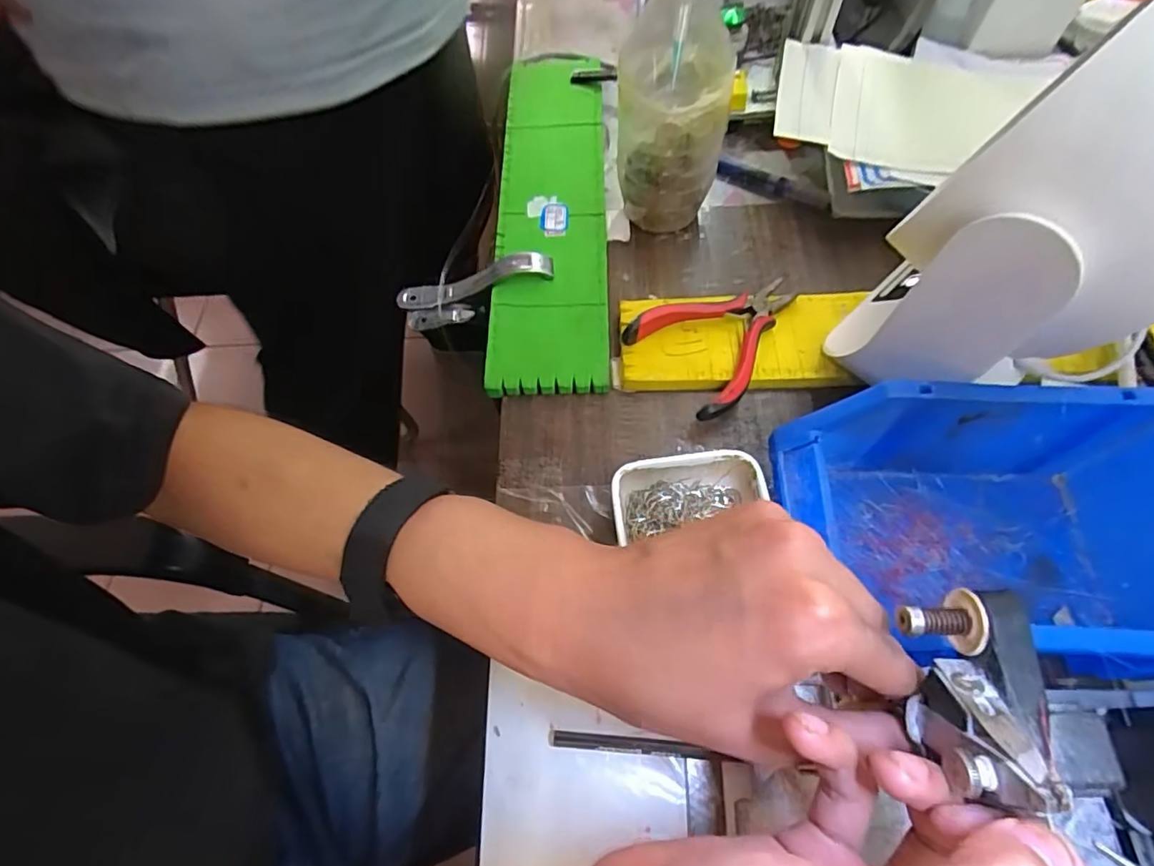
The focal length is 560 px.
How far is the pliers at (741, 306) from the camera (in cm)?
35.9
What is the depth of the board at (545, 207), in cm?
43.5
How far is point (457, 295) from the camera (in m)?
0.409
